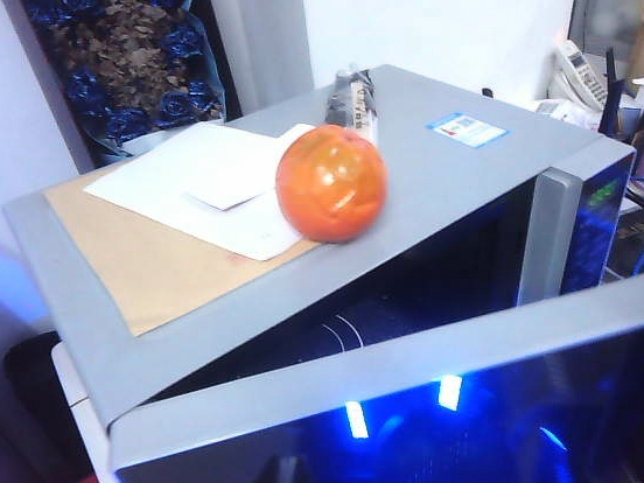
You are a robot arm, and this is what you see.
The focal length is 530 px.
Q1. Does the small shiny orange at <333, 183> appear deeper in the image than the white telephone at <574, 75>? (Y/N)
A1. N.

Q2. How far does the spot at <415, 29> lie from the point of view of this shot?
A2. 0.819 meters.

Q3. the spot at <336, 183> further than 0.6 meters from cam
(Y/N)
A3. N.

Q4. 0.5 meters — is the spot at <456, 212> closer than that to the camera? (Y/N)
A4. Y.

